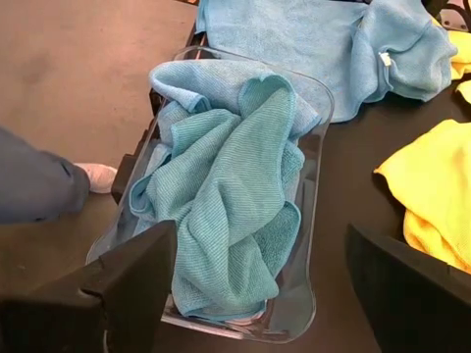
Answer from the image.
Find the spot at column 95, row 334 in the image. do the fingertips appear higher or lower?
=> Higher
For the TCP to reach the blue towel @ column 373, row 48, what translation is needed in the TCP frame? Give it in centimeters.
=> 18.8 centimeters right, then 7.1 centimeters up, then 39.7 centimeters forward
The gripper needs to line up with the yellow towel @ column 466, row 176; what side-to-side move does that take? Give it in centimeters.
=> 27.2 centimeters right
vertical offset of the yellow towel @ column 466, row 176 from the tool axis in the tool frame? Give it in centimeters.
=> 7.7 centimeters down
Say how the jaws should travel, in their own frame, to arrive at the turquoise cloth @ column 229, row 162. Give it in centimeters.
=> 1.6 centimeters left, then 2.3 centimeters down, then 15.1 centimeters forward
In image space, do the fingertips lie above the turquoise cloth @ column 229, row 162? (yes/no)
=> No
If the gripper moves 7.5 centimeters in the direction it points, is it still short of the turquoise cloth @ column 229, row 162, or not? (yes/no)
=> Yes
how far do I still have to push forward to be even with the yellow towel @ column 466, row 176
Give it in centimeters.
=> 26.8 centimeters
